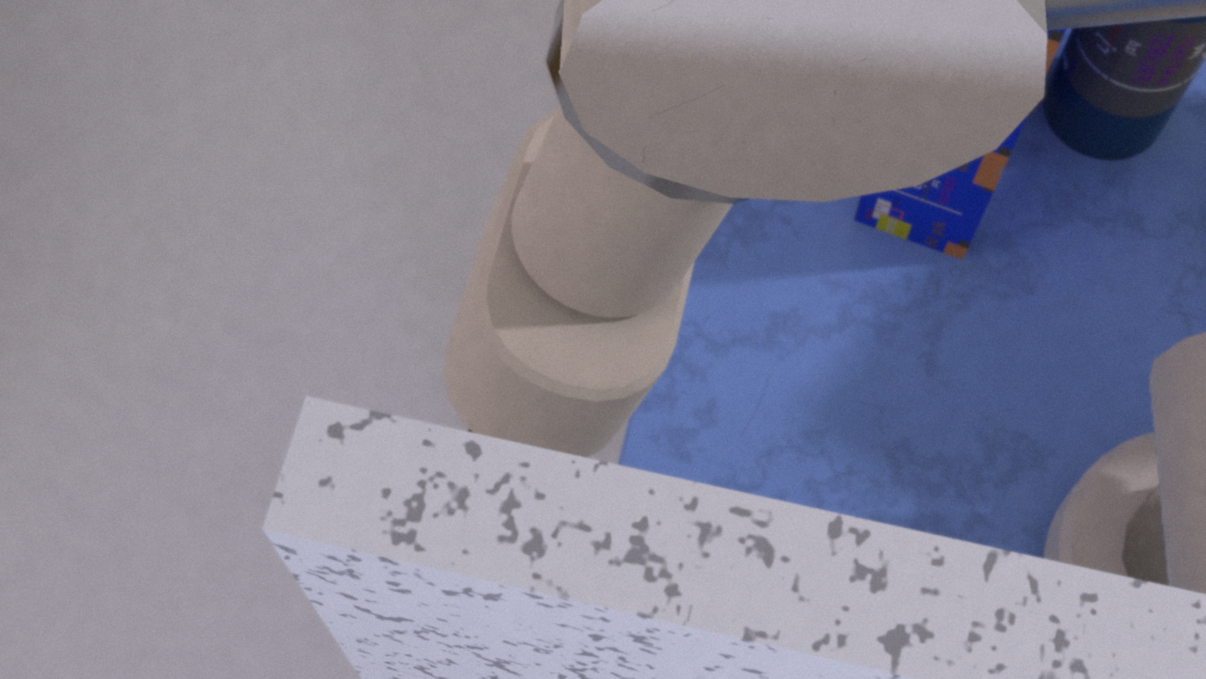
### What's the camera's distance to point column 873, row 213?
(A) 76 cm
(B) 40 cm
(A) 76 cm

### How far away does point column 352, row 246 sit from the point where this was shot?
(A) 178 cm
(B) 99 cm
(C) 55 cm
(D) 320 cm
(A) 178 cm

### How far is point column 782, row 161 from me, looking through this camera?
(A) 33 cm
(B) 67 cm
(A) 33 cm

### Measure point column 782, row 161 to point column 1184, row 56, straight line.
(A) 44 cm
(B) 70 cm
(A) 44 cm

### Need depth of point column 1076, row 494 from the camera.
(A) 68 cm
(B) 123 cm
(A) 68 cm

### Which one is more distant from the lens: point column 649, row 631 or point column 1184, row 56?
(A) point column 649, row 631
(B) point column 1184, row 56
(B) point column 1184, row 56

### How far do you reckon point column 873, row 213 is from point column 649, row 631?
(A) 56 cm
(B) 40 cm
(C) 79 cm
(A) 56 cm

